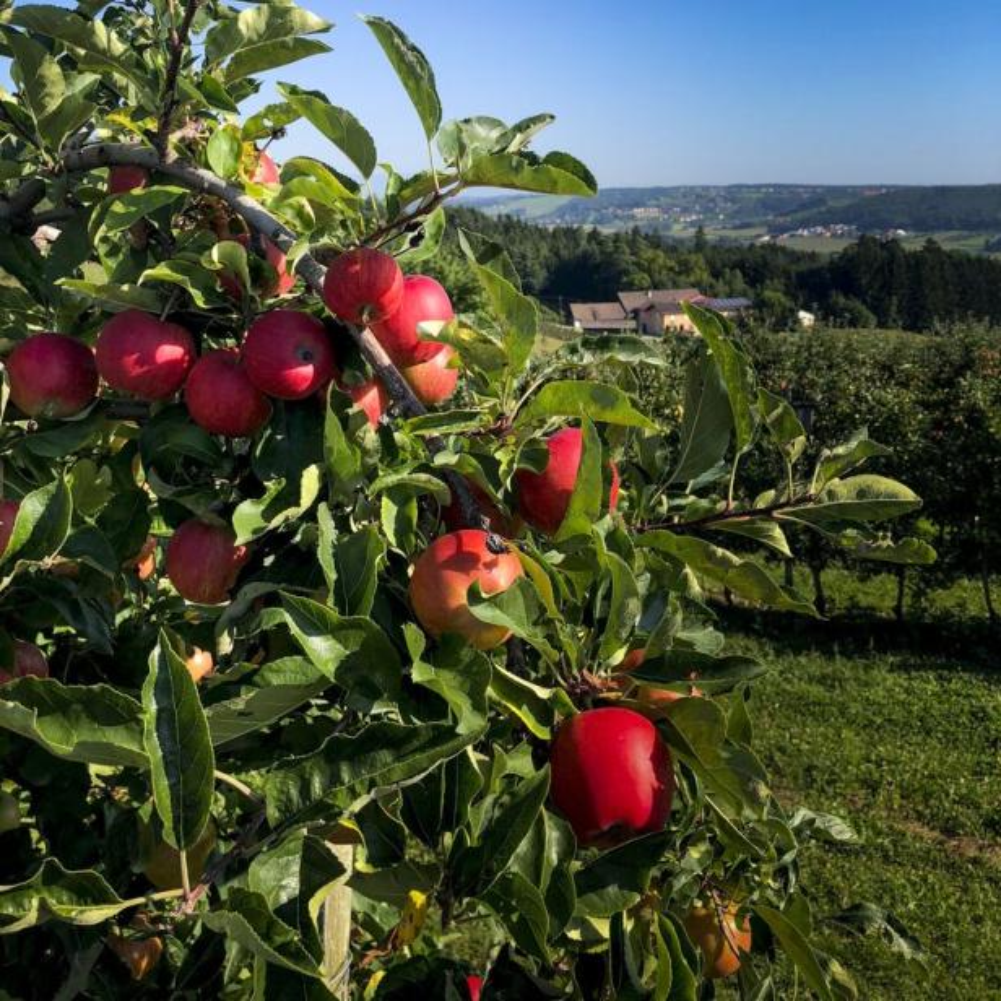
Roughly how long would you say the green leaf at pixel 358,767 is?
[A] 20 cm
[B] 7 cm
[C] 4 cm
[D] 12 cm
D
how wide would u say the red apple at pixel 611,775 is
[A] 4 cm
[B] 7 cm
B
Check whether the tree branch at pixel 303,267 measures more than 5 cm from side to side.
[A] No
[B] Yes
A
